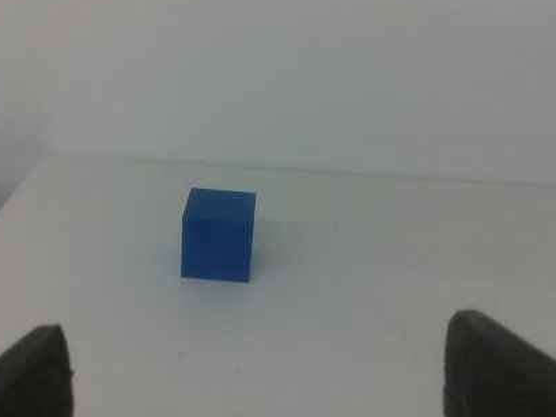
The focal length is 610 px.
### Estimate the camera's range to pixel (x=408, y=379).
The depth is 382 mm.

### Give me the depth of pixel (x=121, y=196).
Depth: 571 mm.

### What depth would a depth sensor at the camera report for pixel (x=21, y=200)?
551 mm from the camera.

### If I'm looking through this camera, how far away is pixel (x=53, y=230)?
About 505 mm.

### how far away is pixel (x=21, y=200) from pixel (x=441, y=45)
Looks like 416 mm.

